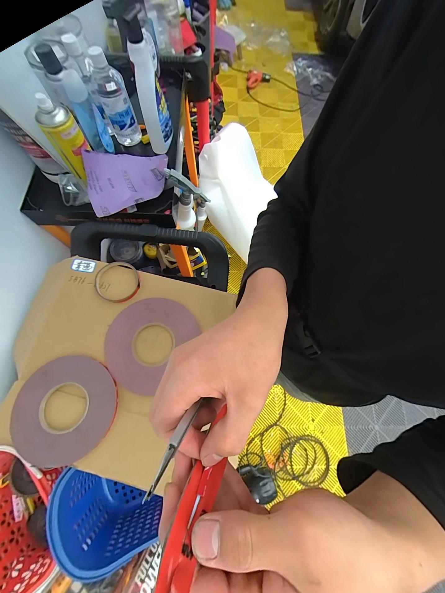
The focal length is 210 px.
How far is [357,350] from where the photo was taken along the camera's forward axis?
9.72 inches

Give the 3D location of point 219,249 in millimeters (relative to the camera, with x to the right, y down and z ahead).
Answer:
(-6, -114, 516)

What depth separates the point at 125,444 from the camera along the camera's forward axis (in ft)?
1.194

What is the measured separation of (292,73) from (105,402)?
2780 mm

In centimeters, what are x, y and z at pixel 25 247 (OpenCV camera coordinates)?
(-51.9, -12.9, 56.6)

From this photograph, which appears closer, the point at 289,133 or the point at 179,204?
the point at 179,204

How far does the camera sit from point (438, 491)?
0.182 metres

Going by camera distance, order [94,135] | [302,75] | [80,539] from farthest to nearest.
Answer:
[302,75] → [94,135] → [80,539]

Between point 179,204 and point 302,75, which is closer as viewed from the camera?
point 179,204

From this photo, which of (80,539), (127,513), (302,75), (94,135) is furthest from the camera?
(302,75)

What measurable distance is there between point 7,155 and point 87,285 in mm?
309

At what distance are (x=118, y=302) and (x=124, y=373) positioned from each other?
0.455 ft

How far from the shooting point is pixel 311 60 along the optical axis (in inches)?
71.40

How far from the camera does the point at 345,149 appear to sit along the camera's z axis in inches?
8.14

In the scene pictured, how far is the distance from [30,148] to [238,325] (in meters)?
0.573

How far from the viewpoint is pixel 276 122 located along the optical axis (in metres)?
1.817

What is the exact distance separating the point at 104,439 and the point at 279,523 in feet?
1.160

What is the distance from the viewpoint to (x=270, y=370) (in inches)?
6.44

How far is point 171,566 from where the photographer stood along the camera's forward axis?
111mm

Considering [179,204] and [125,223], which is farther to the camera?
[179,204]

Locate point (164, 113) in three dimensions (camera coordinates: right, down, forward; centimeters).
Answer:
(-14.0, -44.4, 51.8)

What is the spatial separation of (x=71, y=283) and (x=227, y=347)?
16.56 inches

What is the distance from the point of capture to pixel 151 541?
351mm
